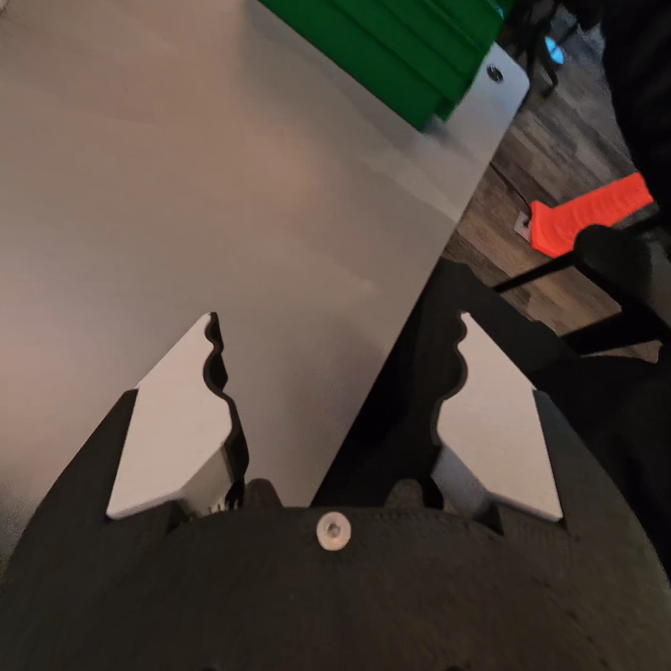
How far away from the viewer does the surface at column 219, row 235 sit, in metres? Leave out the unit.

0.260

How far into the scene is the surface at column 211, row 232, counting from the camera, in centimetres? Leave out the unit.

25.8

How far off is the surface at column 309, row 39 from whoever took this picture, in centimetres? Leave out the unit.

35.0

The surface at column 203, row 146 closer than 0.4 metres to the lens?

Yes.

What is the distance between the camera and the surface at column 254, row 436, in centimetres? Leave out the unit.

23.2

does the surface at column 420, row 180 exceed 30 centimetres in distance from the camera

Yes.

